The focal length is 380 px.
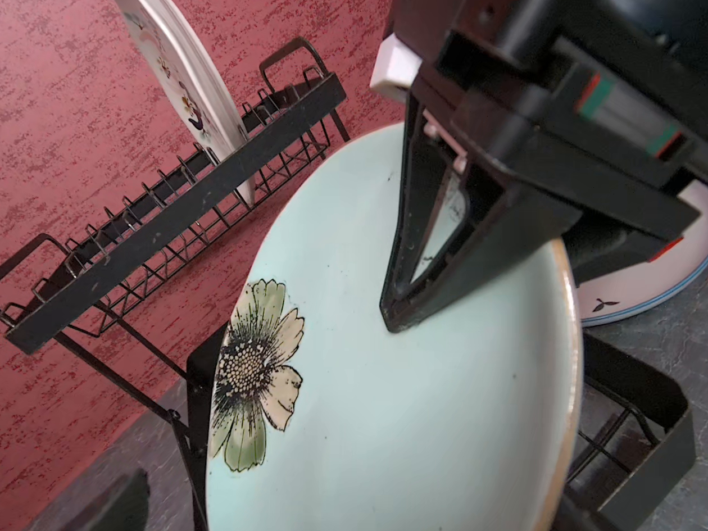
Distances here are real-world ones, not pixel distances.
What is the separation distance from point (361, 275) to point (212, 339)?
1.249ft

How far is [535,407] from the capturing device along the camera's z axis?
90 millimetres

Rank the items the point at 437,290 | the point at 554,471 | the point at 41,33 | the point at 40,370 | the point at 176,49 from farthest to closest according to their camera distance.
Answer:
the point at 40,370
the point at 41,33
the point at 176,49
the point at 437,290
the point at 554,471

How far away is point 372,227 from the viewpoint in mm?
176

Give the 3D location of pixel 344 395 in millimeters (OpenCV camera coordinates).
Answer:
(-5, 51, 160)

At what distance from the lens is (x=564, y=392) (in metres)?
0.08

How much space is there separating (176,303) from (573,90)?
2.094ft

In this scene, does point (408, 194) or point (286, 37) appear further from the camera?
point (286, 37)

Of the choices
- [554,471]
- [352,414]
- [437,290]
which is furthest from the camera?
[352,414]

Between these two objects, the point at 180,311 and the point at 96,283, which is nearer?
the point at 96,283

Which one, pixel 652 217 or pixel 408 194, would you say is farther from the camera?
pixel 408 194

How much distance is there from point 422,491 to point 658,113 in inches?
4.13

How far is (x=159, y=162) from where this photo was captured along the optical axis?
0.55m

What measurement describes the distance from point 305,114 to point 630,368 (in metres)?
0.24

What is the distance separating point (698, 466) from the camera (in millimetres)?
221

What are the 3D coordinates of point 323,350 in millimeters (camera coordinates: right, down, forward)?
(-15, 38, 180)

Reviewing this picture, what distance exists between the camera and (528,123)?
69 millimetres

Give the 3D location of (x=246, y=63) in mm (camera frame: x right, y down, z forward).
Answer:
(-166, -289, 580)

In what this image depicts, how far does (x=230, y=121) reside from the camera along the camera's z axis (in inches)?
9.89

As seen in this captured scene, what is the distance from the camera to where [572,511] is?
0.08 meters

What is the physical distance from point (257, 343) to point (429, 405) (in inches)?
5.04

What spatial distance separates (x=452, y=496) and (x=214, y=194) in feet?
0.68

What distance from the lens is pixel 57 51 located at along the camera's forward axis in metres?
0.46
